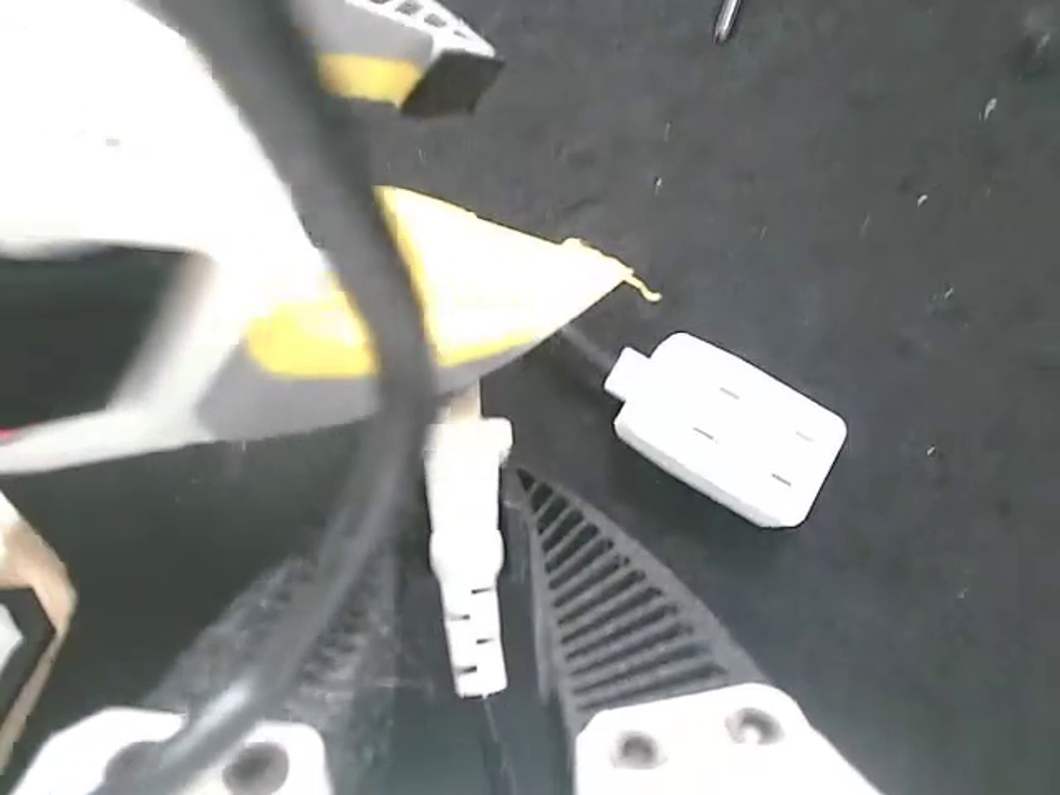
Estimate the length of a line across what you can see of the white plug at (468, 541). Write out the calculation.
Actual size ≈ 1.2 cm
Opposite edges: (429, 540), (502, 542)
Size in pixels = √((502 − 429)² + (542 − 540)²) = 73 px
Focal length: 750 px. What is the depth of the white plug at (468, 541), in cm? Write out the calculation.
Distance = focal length × actual size / size in pixels = 750 × 1.2 / 73 = 12.3 cm
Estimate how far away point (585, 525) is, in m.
0.111
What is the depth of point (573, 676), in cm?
8.4
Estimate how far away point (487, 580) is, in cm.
12.1
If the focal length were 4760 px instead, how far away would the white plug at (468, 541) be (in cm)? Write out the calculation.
Distance = focal length × actual size / size in pixels = 4760 × 1.2 / 73 = 78.2 cm
